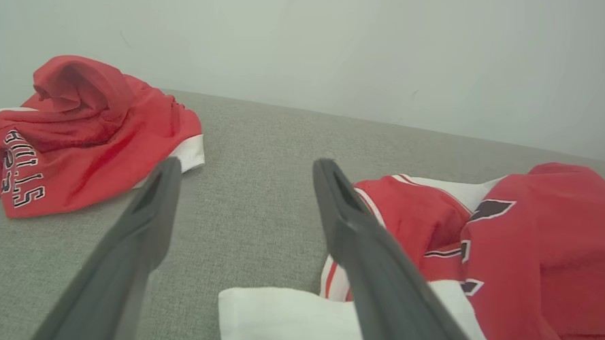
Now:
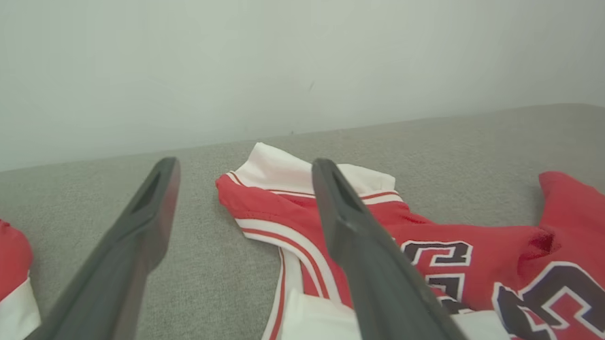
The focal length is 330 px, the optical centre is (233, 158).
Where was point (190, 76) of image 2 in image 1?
[318, 54]
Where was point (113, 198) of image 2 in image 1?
[248, 119]
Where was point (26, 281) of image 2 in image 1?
[200, 135]
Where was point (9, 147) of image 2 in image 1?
[160, 77]
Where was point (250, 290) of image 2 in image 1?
hidden
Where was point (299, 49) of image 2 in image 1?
[423, 53]
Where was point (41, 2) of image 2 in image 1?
out of view
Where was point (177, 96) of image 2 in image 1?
[302, 69]
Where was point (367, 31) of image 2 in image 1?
[496, 51]
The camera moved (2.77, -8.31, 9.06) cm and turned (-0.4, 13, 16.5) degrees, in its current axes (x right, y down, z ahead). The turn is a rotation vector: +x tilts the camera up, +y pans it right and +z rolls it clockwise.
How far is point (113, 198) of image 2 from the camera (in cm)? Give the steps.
In image 1: (248, 119)
Lens distortion: small
Without the rotation = (248, 119) rotated by (0.4, -13, -16.5) degrees = (161, 124)
Disparity in y = 124 - 198 = -74 px
Pixels from centre = 124 - 158 = -34 px
Depth = (focal length × move down - pixels from centre × move ahead) / disparity = (330 × (-8.31) - (-34) × 9.06) / (-74) = (-2742.3 - (-308.04)) / (-74) = -2434.26 / (-74) = 32.9 cm
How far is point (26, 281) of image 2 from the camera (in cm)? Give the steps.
In image 1: (200, 135)
Lens distortion: small
Without the rotation = (200, 135) rotated by (0.4, -13, -16.5) degrees = (116, 153)
Disparity in y = 153 - 281 = -128 px
Pixels from centre = 153 - 158 = -5 px
Depth = (focal length × move down - pixels from centre × move ahead) / disparity = (330 × (-8.31) - (-5) × 9.06) / (-128) = (-2742.3 - (-45.3)) / (-128) = -2697 / (-128) = 21.1 cm
